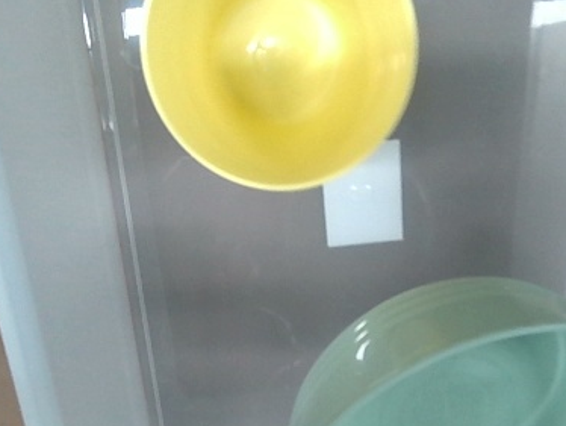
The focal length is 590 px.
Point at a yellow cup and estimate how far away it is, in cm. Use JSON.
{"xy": [279, 46], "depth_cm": 23.8}
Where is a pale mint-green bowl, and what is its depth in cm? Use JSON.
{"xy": [488, 422], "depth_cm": 19.3}
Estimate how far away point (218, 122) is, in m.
0.213
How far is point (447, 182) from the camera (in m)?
0.266
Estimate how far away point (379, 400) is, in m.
0.186
